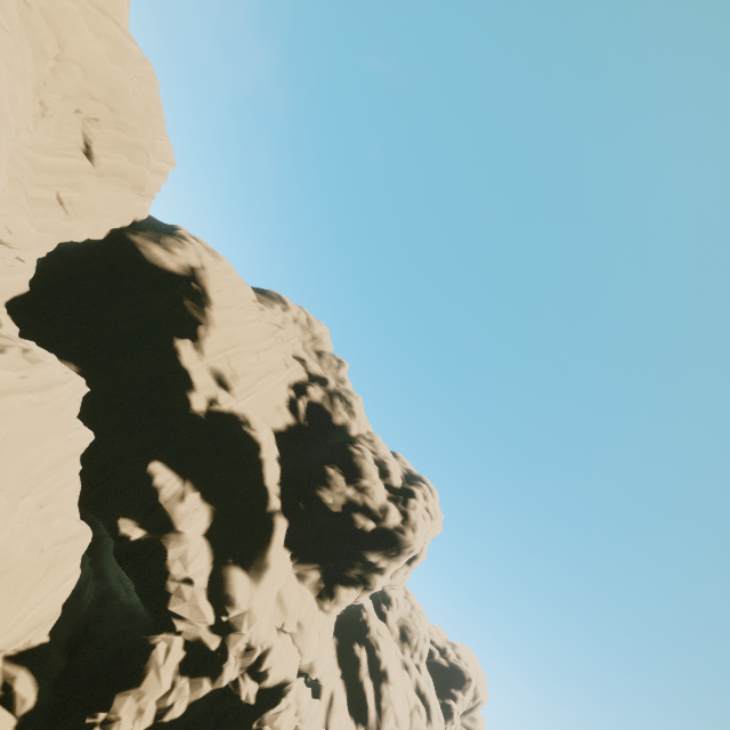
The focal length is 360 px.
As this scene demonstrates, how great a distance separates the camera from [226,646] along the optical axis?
19.4 m

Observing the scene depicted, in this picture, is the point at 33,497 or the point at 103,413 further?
the point at 103,413

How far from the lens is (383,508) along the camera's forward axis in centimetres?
3133

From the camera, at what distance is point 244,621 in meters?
20.6

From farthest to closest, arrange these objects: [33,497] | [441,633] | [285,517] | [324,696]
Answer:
[441,633]
[324,696]
[285,517]
[33,497]

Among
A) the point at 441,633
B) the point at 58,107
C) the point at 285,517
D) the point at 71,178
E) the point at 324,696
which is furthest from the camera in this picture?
the point at 441,633

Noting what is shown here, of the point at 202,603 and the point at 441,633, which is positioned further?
the point at 441,633

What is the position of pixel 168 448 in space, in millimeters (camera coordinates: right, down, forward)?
(-12803, 5455, 23750)

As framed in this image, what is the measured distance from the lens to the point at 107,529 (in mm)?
19797

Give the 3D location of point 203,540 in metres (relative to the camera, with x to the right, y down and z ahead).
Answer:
(-9.86, 10.70, 22.30)

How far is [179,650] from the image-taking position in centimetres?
1803

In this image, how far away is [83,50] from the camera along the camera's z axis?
16578 millimetres

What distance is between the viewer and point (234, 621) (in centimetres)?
2038

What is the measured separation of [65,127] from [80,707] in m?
27.7

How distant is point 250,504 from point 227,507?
1485 millimetres

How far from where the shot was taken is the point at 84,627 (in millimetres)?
18031

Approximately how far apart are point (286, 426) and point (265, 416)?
2.78 metres

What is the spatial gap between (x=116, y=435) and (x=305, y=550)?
15281mm

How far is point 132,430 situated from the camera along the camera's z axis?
2311cm

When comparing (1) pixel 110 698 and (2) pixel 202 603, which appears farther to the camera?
(2) pixel 202 603

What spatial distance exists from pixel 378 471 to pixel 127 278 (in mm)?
25187

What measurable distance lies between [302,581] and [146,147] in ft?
105

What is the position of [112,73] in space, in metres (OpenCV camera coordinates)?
(-12.83, -14.80, 18.53)
